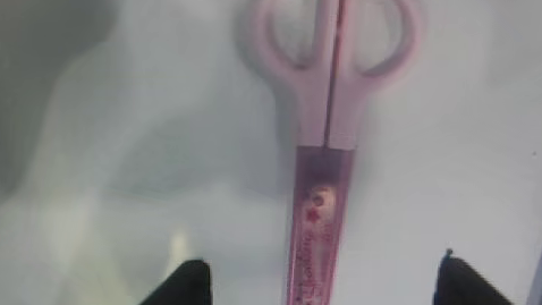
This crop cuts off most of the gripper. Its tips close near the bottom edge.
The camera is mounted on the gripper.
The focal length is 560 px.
1. I need to line up with the translucent purple blade cover near x=323, y=204. How far sideways?
Right: 1 millimetre.
2. After going 30 millimetres forward, am I still short of the translucent purple blade cover near x=323, y=204? Return a boolean.
True
